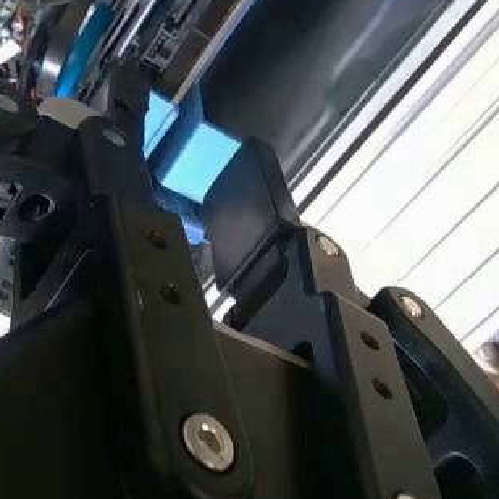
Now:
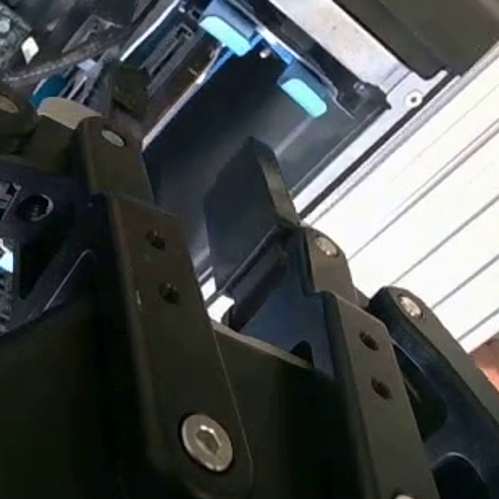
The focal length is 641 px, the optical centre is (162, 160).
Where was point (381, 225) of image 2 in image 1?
[451, 151]
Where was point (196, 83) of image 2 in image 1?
out of view
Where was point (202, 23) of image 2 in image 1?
out of view
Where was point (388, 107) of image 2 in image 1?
out of view
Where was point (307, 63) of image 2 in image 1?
out of view
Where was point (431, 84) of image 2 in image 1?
out of view
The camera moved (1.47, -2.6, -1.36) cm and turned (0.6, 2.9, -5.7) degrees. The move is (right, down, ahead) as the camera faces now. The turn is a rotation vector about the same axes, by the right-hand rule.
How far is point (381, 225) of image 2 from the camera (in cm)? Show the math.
Match in image 1: (451, 151)
Lens distortion: small
Without the rotation = (451, 151) rotated by (-0.6, -2.9, 5.7) degrees = (412, 184)
Parallax in y = 184 - 225 = -41 px
Pixels from centre = 184 - 160 = 24 px
Depth = (focal length × move down - pixels from centre × move ahead) / parallax = (641 × (-2.6) - 24 × (-1.36)) / (-41) = (-1666.6 - (-32.64)) / (-41) = -1633.96 / (-41) = 39.9 cm
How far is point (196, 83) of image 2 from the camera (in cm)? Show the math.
Match in image 1: out of view, so can't triangulate
Estimated depth ≈ 20.5 cm
